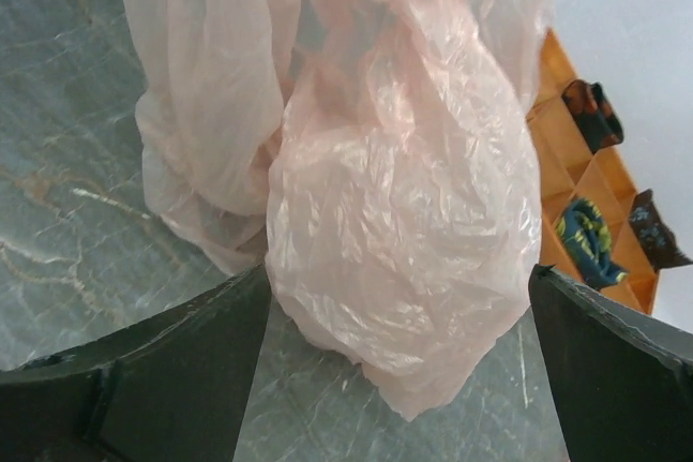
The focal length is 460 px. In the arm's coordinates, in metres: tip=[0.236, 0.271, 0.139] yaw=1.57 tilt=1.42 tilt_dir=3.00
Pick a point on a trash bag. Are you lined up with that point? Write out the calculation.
Trash bag: pixel (404, 205)
Where the gripper would land if lowered straight down: (398, 275)
Error right in the picture ≈ -0.009 m
Error up in the picture ≈ 0.018 m
Picture right, in the arm's axes = (cos(yaw), sin(yaw)) = (cos(1.57), sin(1.57)) = (0.001, 1.000)
Picture up, in the arm's axes = (-sin(yaw), cos(yaw)) = (-1.000, 0.001)
Move = error right · picture right + error up · picture up = -0.009 · (0.001, 1.000) + 0.018 · (-1.000, 0.001) = (-0.018, -0.009) m
New position = tip + move = (0.236, 0.271) + (-0.018, -0.009) = (0.218, 0.262) m
Length of the move = √((-0.018)² + (-0.009)²) = 0.02012 m
Lined up (within 0.02 m)? 0.02012 ≥ 0.02, so no
